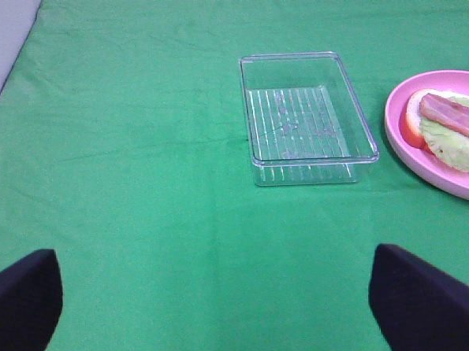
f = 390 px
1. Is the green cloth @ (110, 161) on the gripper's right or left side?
Left.
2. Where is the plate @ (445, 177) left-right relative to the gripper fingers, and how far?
249 mm right.
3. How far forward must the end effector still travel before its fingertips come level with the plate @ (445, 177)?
283 mm.
